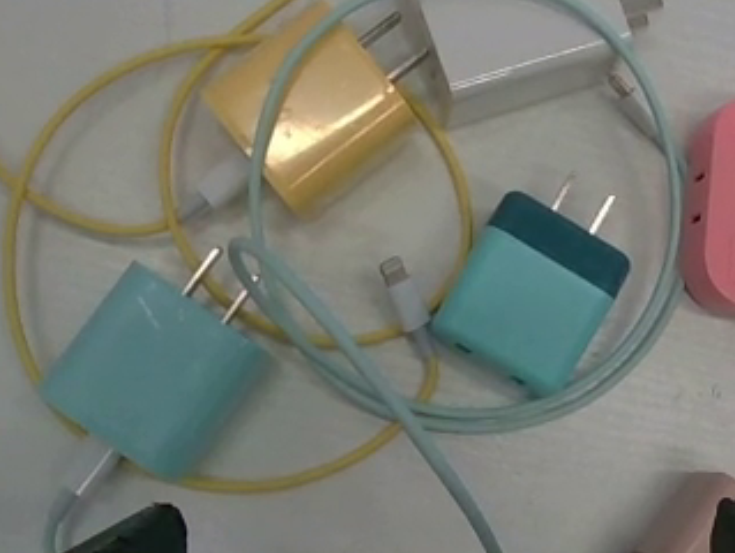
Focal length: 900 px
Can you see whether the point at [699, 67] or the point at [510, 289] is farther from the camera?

Probably the point at [699, 67].

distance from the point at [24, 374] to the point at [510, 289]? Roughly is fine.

About 13 centimeters.

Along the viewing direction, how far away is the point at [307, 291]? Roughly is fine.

Around 26 centimeters.

